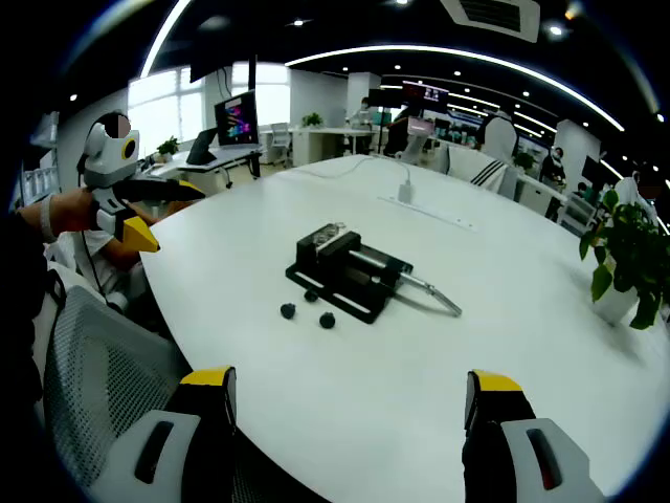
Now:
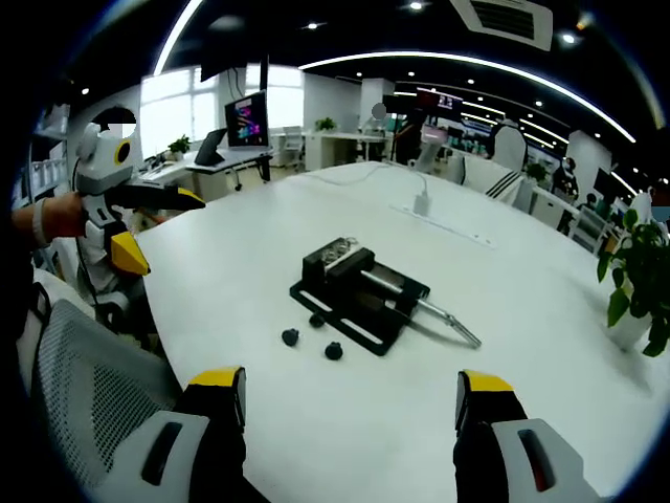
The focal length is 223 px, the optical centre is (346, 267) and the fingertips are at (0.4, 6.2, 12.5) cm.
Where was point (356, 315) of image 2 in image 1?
[346, 290]
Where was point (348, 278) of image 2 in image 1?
[337, 256]
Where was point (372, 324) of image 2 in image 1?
[360, 296]
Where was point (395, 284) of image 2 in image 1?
[379, 261]
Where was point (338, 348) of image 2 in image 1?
[331, 317]
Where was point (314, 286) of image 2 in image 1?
[307, 267]
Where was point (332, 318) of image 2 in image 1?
[325, 293]
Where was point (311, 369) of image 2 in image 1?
[307, 337]
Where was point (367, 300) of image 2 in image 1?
[355, 275]
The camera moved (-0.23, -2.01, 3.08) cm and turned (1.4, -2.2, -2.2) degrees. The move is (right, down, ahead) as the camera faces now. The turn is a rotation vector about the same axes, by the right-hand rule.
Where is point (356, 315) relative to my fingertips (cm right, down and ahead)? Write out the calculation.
Same point in image 1: (346, 290)
Lens distortion: too large to triangulate
Depth by eye ≈ 26.0 cm
Right of the camera ≈ 1.1 cm
Down from the camera ≈ 5.8 cm
From the fingertips = (right, down, depth) - fingertips = (1.1, 5.8, 26.0) - (0.4, 6.2, 12.5) = (0.7, -0.4, 13.5) cm
Between the fingers? no
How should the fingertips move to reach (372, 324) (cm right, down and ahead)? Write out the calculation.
Same point in image 1: (360, 296)
Lens distortion: small
With the camera's turn undone = (360, 296) rotated by (-1.4, 2.2, 2.2) degrees = (367, 302)
Disparity in y = 302 - 324 = -22 px
Pixels from centre = 302 - 267 = 35 px
Depth = (focal length * move down - pixels from centre * move ahead) / disparity = (223 * (-2.01) - 35 * 3.08) / (-22) = (-448.23 - 107.8) / (-22) = -556.03 / (-22) = 25.3 cm
Right of the camera ≈ 3.0 cm
Down from the camera ≈ 6.7 cm
From the fingertips = (right, down, depth) - fingertips = (3.0, 6.7, 25.3) - (0.4, 6.2, 12.5) = (2.6, 0.5, 12.8) cm
Between the fingers? no
